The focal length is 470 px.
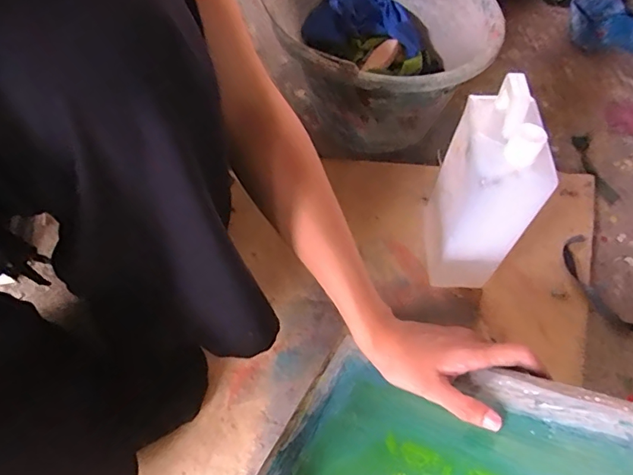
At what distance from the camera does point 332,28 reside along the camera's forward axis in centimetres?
59.3

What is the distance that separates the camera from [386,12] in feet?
2.005

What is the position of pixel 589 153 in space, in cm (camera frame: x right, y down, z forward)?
(36.1, -11.1, 61.1)

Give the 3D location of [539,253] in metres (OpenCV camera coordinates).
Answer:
(0.258, 0.019, 0.537)

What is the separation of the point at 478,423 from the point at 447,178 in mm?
231

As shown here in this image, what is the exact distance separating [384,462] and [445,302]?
8.09 inches

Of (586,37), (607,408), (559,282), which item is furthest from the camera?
(586,37)

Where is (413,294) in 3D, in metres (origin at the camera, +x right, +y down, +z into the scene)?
(0.107, 0.063, 0.515)

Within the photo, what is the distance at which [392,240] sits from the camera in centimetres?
55.0

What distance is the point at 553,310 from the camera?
0.496 meters

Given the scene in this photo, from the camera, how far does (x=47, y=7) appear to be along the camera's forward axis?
0.595ft

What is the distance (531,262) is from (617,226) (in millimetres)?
129

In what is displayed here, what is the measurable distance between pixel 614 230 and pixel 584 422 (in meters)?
0.350

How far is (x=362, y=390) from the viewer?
1.313ft

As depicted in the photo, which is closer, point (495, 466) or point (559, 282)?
point (495, 466)

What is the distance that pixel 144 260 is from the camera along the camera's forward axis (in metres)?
0.273

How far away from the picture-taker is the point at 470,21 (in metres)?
0.562

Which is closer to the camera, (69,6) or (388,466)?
(69,6)

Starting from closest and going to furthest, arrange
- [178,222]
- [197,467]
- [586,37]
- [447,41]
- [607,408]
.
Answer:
1. [178,222]
2. [607,408]
3. [197,467]
4. [447,41]
5. [586,37]

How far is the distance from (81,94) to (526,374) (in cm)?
32.0

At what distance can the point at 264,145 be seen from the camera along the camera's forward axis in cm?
33.7

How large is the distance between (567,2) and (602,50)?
0.111 metres

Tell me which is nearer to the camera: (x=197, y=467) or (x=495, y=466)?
(x=495, y=466)
